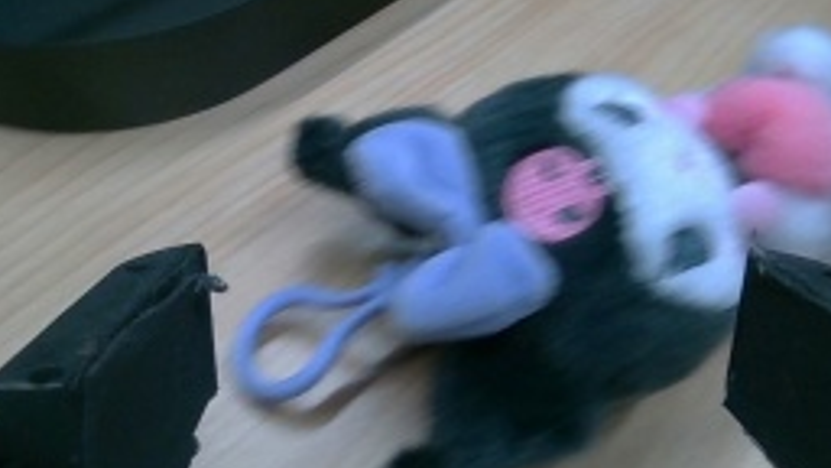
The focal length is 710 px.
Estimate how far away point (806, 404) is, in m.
0.078
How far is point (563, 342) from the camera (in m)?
0.128
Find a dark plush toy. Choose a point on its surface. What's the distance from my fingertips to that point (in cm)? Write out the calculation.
Where the fingertips would meet: at (466, 294), depth ≈ 11.4 cm
Dark plush toy: at (559, 190), depth ≈ 13.5 cm
Forward = object depth - fingertip depth = 13.5 - 11.4 = 2.1 cm
Right of the fingertips ≈ 2.0 cm
Down from the fingertips ≈ -1.8 cm
Distance = √(forward² + right² + down²) = √(2.1² + 2.0² + (-1.8)²) = 3.4 cm
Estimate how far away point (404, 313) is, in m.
0.129
